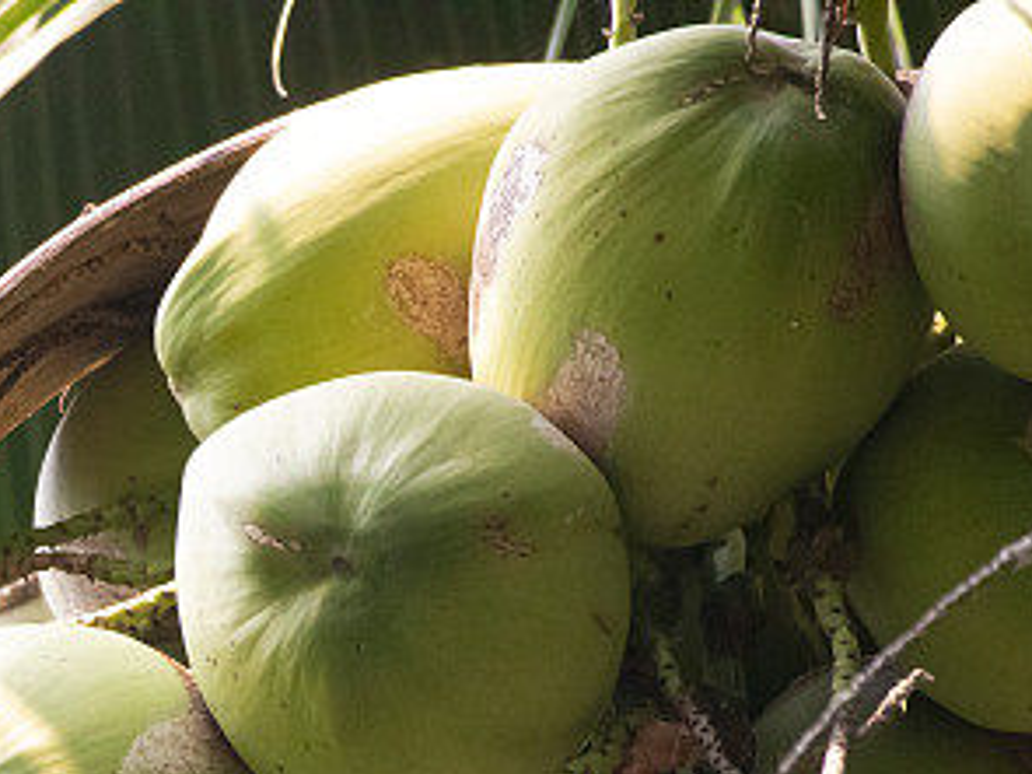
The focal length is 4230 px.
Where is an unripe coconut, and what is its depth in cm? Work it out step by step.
Pixel: (701, 271)
Edges: (676, 544), (725, 26)
Size in the image = √((725 - 676)² + (544 - 26)²) = 520 px
Actual size ≈ 22.5 cm
Depth = focal length · actual size / size in the image = 4230 · 22.5 / 520 = 183.0 cm
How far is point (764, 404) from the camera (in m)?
1.820
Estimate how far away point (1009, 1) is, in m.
1.807
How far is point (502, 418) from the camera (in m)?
1.814
